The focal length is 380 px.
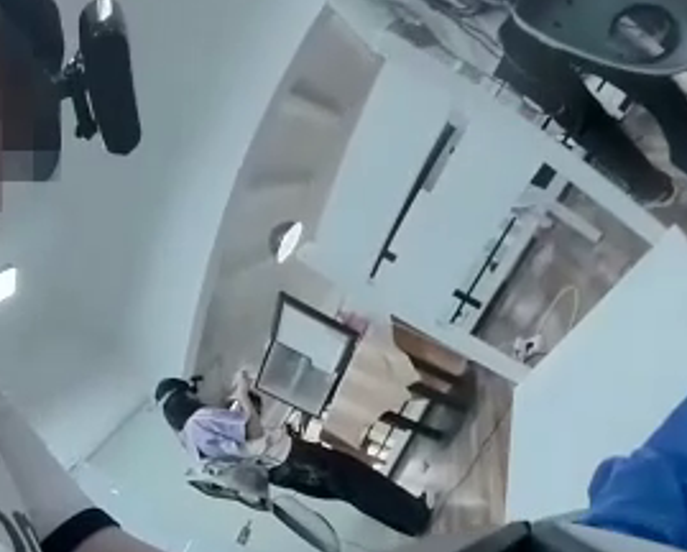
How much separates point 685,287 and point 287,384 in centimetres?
240.3

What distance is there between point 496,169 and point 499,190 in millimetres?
27

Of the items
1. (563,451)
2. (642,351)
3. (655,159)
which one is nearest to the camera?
(642,351)

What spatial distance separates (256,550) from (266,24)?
3.569m

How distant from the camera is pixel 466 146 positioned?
1.513 ft

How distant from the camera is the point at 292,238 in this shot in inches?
189.75

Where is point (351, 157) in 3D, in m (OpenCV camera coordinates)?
(0.005, -0.158, 0.543)

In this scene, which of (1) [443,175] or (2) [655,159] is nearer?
(1) [443,175]

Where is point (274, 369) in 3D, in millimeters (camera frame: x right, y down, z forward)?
(-436, 552, 2493)

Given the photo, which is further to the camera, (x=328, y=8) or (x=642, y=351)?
(x=328, y=8)

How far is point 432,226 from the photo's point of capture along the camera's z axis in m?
0.537

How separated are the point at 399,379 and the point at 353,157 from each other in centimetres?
162.0

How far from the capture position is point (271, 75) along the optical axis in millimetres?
2835

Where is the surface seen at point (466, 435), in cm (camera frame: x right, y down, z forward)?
(61.5, 87.8, 194.5)

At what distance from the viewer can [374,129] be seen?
509 mm

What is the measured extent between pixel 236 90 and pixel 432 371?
243.1 cm

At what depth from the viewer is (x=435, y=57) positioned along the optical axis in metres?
0.432

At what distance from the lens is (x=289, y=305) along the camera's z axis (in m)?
2.139

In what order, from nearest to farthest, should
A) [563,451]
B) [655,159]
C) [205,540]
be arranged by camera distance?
[563,451], [655,159], [205,540]

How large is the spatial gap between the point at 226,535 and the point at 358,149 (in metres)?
2.956

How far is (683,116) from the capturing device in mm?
755

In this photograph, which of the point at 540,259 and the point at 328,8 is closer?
the point at 540,259

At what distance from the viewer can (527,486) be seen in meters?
0.423
